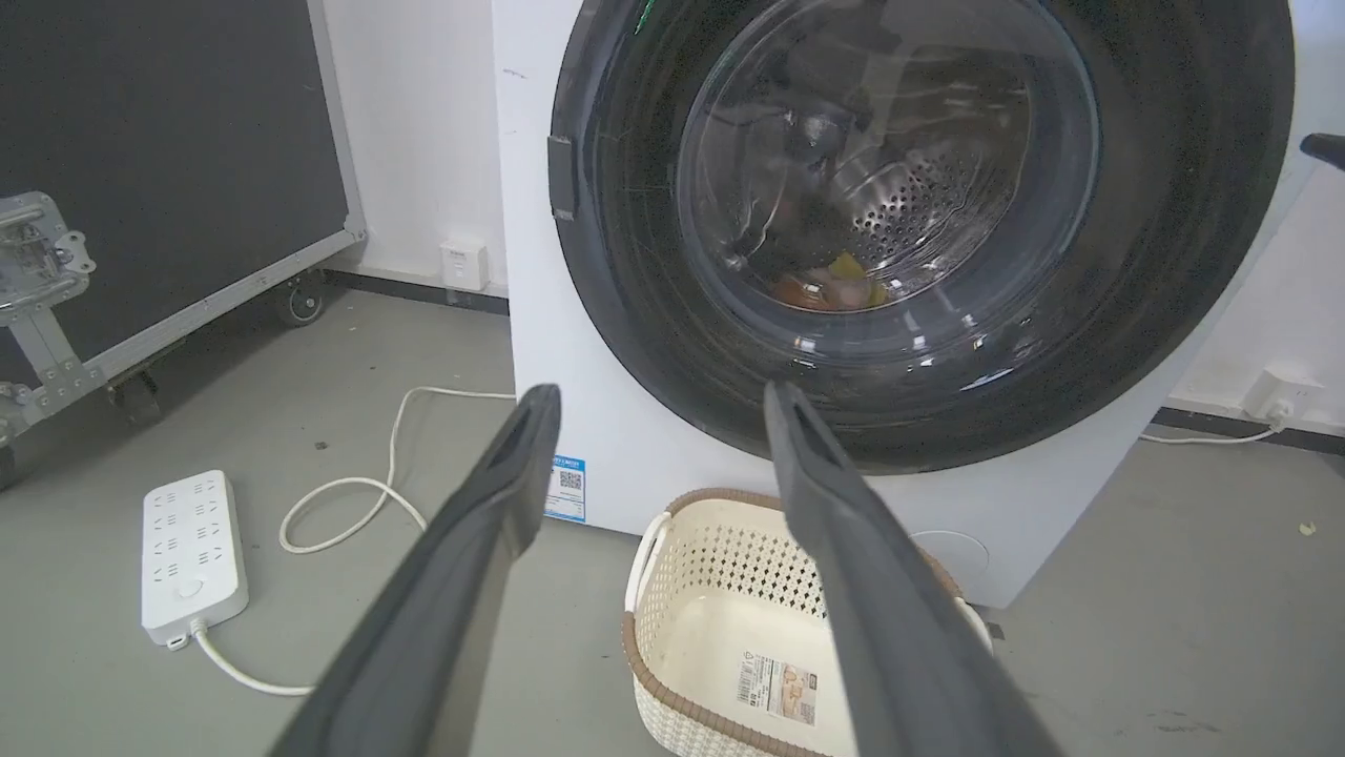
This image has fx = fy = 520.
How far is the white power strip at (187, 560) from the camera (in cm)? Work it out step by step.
Real size: about 10.9 cm
Edge pixels: (141, 568), (240, 552)
Apparent size = sqrt((240 - 141)^2 + (568 - 552)^2) = 100 px
Depth = focal length * real size / apparent size = 520 * 10.9 / 100 = 56.7 cm
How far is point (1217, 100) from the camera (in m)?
0.297
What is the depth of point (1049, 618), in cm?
64.4
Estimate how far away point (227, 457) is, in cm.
76.5
